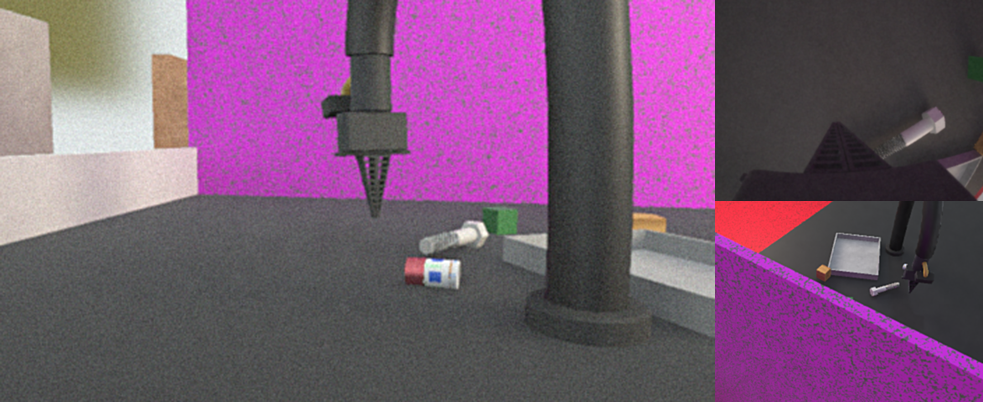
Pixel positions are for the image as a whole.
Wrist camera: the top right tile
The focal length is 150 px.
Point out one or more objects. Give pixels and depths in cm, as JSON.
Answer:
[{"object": "bolt", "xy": [914, 132], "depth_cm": 18.3}, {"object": "cube", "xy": [981, 68], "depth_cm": 17.3}]

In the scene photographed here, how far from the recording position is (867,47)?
0.164m

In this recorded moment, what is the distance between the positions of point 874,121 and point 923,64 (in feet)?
0.324

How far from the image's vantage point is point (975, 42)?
19.1 cm

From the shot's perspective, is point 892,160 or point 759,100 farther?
point 892,160

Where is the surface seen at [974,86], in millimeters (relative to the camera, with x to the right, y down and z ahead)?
(227, -23, 215)

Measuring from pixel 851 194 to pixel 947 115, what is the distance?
235mm

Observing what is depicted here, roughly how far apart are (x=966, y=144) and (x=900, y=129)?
193 millimetres

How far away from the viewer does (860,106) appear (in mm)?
183

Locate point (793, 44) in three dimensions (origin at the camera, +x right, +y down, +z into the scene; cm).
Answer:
(-5.8, -6.0, 14.8)

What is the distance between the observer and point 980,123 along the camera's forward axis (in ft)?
0.815

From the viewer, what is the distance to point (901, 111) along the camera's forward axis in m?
0.196

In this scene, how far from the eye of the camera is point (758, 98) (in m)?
0.157

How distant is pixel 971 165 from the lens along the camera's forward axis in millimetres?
268

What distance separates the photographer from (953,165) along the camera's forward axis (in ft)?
0.735

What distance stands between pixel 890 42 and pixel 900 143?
12.2 cm
